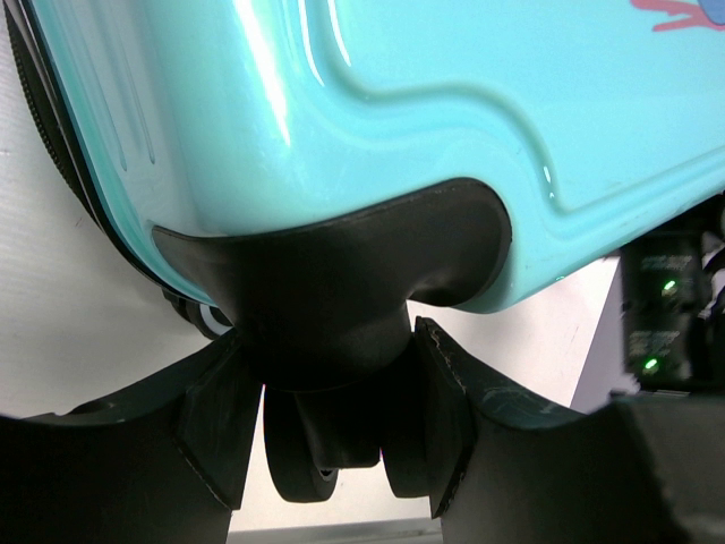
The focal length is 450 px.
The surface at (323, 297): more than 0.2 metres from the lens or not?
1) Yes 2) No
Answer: 2) No
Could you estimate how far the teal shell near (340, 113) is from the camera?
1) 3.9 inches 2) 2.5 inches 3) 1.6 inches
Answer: 1) 3.9 inches
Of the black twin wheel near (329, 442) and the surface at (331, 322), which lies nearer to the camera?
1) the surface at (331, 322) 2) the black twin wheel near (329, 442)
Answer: 1) the surface at (331, 322)
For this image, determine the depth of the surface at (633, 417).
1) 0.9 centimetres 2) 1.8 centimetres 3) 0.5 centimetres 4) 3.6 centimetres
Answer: 4) 3.6 centimetres
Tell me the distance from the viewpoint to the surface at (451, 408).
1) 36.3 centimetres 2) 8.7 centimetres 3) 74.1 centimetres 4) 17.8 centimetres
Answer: 2) 8.7 centimetres
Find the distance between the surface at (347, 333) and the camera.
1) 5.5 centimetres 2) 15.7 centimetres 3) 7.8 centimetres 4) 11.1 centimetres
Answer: 4) 11.1 centimetres
